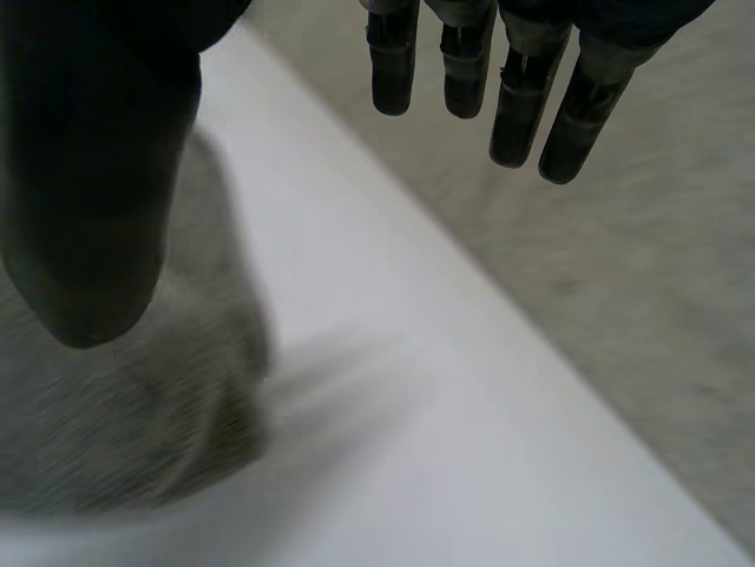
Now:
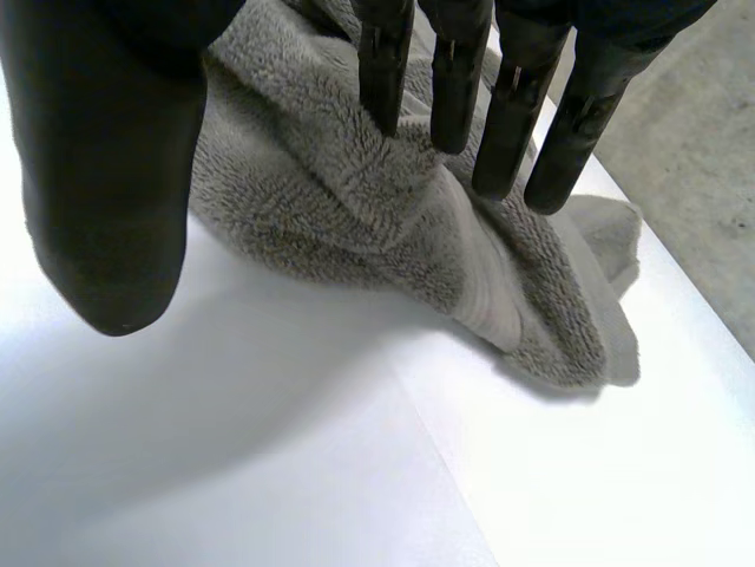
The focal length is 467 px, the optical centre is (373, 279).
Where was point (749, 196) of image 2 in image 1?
[570, 259]
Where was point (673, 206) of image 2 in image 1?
[516, 272]
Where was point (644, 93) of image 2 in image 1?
[476, 180]
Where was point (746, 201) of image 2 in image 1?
[568, 264]
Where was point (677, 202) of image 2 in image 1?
[519, 269]
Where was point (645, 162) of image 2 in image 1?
[488, 237]
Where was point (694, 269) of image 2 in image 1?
[543, 325]
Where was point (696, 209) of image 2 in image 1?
[534, 273]
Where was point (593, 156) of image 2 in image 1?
[447, 235]
